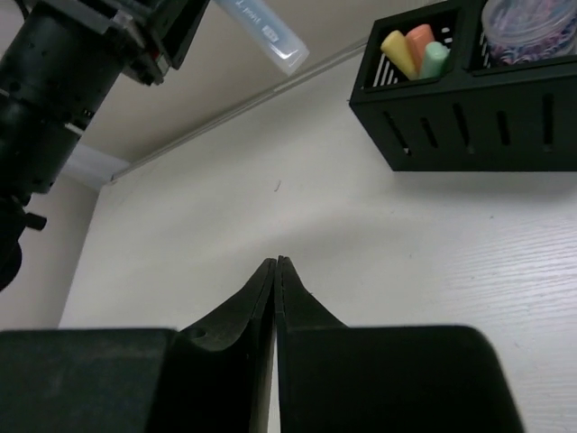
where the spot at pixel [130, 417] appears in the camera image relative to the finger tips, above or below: below
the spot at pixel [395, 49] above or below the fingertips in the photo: above
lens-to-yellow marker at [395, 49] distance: 34.6 centimetres
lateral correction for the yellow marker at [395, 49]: 10.9 centimetres right
